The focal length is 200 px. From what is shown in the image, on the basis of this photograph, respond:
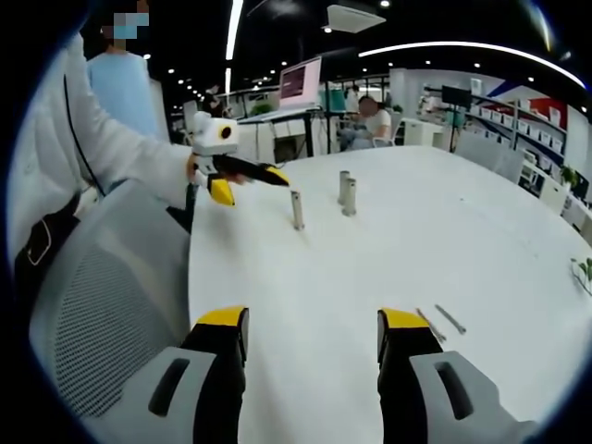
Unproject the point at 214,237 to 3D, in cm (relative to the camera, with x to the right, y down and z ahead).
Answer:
(-16.2, 2.1, 31.9)

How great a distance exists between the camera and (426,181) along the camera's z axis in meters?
0.467

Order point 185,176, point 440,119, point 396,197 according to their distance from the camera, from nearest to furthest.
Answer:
point 185,176, point 396,197, point 440,119

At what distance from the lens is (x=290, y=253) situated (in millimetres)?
275

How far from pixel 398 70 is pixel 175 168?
243.71 inches

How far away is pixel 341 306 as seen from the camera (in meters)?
0.199

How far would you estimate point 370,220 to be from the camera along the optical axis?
0.331 meters

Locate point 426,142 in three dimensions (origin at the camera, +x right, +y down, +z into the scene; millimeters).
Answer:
(2127, -1453, 2749)

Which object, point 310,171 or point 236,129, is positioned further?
point 310,171

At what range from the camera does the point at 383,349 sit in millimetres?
76

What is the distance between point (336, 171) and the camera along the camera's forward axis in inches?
21.32

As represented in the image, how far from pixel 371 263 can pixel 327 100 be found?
185.2 cm

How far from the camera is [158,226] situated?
0.880 feet

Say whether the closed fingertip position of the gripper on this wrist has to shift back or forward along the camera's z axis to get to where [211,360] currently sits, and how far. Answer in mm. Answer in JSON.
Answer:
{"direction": "back", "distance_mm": 69}

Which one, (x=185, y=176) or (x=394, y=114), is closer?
(x=185, y=176)

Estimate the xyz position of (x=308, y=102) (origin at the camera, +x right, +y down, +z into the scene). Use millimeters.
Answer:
(10, -511, 697)

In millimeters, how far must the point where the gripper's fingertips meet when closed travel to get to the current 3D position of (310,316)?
74

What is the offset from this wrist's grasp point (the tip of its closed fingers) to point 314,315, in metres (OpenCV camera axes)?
(0.005, 0.034, 0.066)

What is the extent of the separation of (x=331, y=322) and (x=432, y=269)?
157 millimetres

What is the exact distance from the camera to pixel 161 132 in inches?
132.57

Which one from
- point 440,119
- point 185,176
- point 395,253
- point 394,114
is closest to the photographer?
point 395,253

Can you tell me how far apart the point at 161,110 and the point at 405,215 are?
220.25 inches

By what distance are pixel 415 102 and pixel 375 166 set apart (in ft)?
16.874

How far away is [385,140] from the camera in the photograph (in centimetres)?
197.0

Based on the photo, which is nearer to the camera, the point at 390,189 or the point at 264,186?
the point at 390,189

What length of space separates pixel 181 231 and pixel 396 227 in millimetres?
392

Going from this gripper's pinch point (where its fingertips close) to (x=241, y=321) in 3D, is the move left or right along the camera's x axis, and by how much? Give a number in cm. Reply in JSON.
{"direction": "left", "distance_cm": 3.7}
